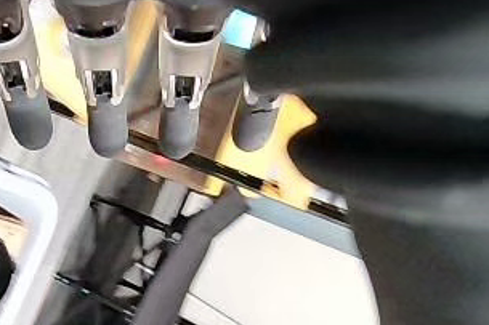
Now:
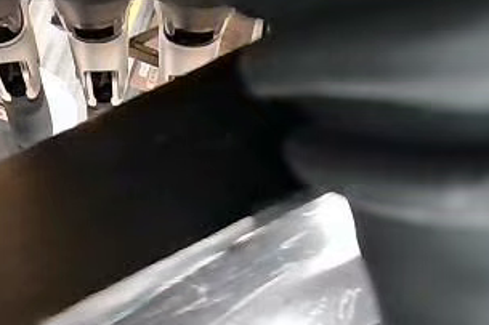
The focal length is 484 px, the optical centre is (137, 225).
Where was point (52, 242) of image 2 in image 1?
moved
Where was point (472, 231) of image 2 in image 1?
on the gripper
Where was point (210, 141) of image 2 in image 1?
moved
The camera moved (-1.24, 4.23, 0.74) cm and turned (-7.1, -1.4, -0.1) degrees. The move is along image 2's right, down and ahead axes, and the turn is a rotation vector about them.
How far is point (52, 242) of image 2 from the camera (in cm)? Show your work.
Same point in image 1: it moved, so can't triangulate
Estimated depth ≈ 7.0 cm
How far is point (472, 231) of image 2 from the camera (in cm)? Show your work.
Same point in image 1: it moves with the camera, so can't triangulate
Estimated depth ≈ 5.0 cm
